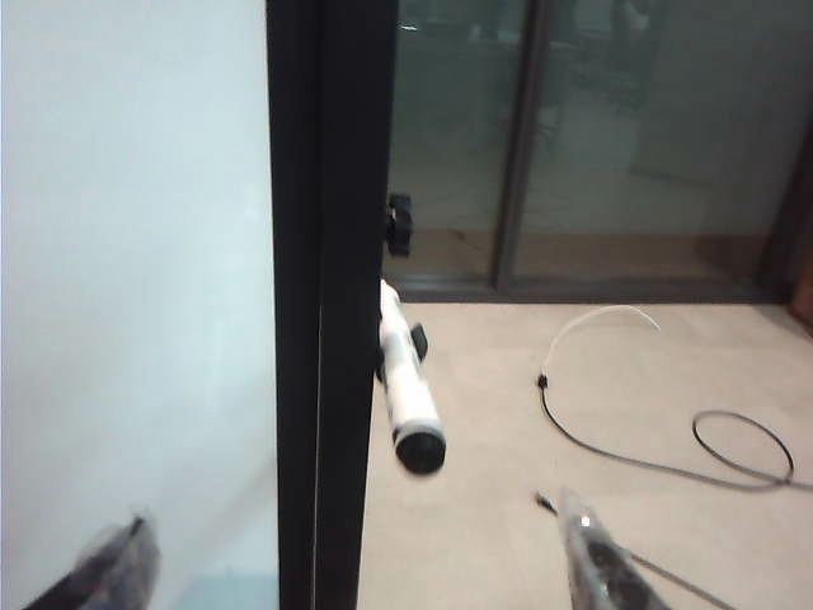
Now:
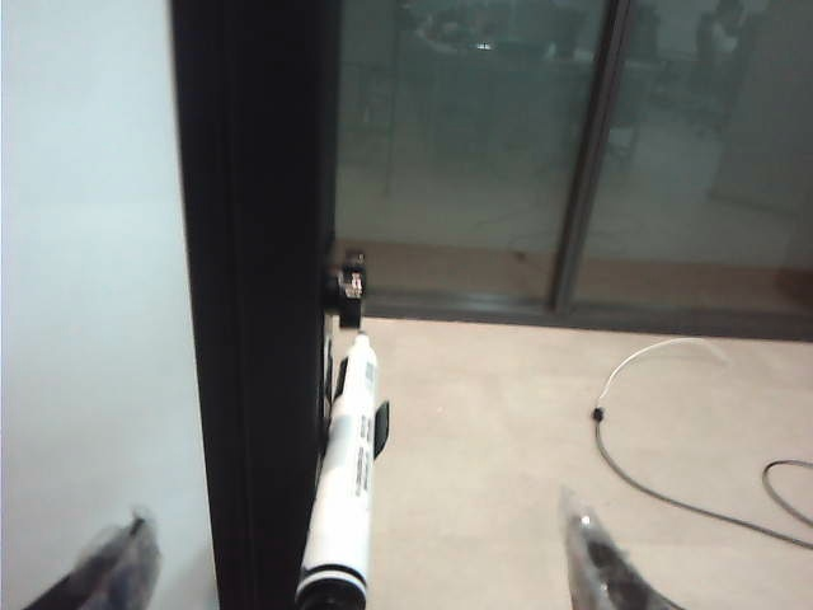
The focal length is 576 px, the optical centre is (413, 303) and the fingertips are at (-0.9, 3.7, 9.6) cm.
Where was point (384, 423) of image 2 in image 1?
[421, 338]
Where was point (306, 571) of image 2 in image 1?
[398, 429]
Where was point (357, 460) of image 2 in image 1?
[413, 359]
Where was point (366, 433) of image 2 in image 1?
[411, 343]
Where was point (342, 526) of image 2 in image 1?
[417, 399]
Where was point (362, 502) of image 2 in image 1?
[424, 384]
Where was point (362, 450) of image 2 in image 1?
[413, 353]
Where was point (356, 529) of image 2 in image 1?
[426, 400]
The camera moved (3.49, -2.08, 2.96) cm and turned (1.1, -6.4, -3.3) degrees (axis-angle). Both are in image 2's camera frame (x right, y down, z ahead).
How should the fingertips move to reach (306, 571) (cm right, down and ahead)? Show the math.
Match in image 1: (398, 429)
Lens distortion: small
With the camera's turn undone = (398, 429) rotated by (-1.1, 6.4, 3.3) degrees = (455, 442)
Shift in x = 455 - 306 = 149 px
Pixels from centre = 455 - 413 = 42 px
Depth = (focal length * move right - pixels from centre * move ahead) / shift = (576 * 3.49 - 42 * 2.96) / 149 = (2010.24 - 124.32) / 149 = 1885.92 / 149 = 12.7 cm
Right of the camera = (x - centre x) * depth / focal length = (306 - 413) * 12.7 / 576 = -2.4 cm
Down from the camera = (y - centre y) * depth / focal length = (571 - 303) * 12.7 / 576 = 5.9 cm
Offset = (right, down, depth) - fingertips = (-2.4, 5.9, 12.7) - (-0.9, 3.7, 9.6) = (-1.5, 2.2, 3.1) cm
Would the fingertips close on that exact spot? no
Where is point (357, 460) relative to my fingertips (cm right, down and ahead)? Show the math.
Match in image 1: (413, 359)
Lens distortion: small
With the camera's turn undone = (413, 359) rotated by (-1.1, 6.4, 3.3) degrees = (474, 372)
Shift in x = 474 - 357 = 117 px
Pixels from centre = 474 - 413 = 61 px
Depth = (focal length * move right - pixels from centre * move ahead) / shift = (576 * 3.49 - 61 * 2.96) / 117 = (2010.24 - 180.56) / 117 = 1829.68 / 117 = 15.6 cm
Right of the camera = (x - centre x) * depth / focal length = (357 - 413) * 15.6 / 576 = -1.5 cm
Down from the camera = (y - centre y) * depth / focal length = (460 - 303) * 15.6 / 576 = 4.3 cm
Offset = (right, down, depth) - fingertips = (-1.5, 4.3, 15.6) - (-0.9, 3.7, 9.6) = (-0.6, 0.6, 6.0) cm
Would the fingertips close on that exact spot? no
